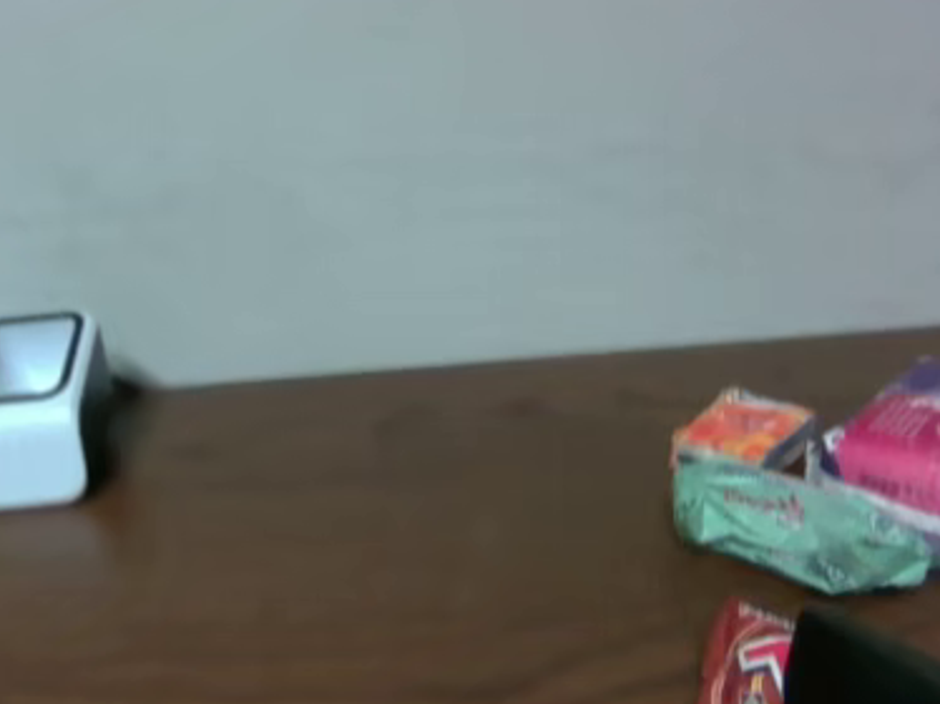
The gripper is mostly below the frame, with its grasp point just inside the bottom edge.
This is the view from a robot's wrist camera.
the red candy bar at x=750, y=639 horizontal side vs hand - Right
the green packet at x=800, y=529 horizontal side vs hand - Right
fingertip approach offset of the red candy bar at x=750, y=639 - 17cm
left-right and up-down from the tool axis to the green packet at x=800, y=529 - Right 20cm, down 14cm
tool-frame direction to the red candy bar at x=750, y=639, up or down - Down
